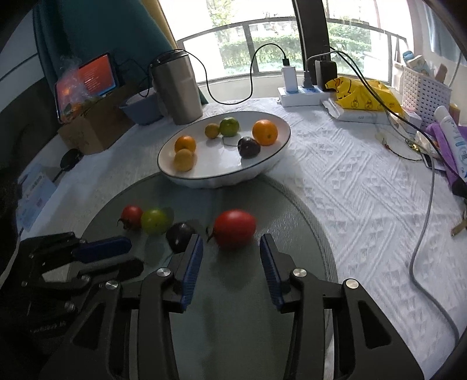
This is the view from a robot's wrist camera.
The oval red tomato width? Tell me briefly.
Probably around 32 mm.
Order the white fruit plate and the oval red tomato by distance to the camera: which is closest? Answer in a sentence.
The oval red tomato is in front.
